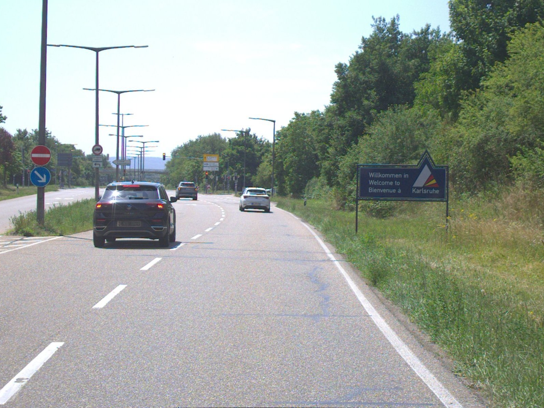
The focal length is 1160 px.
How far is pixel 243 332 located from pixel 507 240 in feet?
50.1

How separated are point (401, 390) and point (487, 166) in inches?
1535

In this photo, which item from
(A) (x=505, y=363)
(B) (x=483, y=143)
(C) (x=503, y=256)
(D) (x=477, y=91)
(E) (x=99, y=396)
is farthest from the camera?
(D) (x=477, y=91)

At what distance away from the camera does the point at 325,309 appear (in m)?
14.2

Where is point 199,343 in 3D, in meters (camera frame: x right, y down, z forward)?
(-0.68, 1.31, 10.95)

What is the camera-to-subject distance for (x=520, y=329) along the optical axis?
11.3 metres

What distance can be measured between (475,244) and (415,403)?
62.3ft

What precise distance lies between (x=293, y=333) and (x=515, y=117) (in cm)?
3556

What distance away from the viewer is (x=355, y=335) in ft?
38.6

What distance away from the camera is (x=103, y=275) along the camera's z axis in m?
18.7

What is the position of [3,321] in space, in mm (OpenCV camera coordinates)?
(-2888, 1258, 12499)

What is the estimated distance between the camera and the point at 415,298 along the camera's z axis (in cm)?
1472

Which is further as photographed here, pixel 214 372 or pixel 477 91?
pixel 477 91

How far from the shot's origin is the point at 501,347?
9897 mm

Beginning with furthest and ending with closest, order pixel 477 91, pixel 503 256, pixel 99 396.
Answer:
pixel 477 91 → pixel 503 256 → pixel 99 396

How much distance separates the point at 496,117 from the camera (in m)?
44.9

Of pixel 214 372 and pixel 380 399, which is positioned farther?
pixel 214 372

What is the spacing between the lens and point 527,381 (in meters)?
8.31

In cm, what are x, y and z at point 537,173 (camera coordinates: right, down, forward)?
(926, -106, 4086)

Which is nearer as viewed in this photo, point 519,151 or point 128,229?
point 128,229

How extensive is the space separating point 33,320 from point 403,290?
5.15 metres

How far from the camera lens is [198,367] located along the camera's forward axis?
9611mm

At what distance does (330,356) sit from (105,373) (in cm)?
213
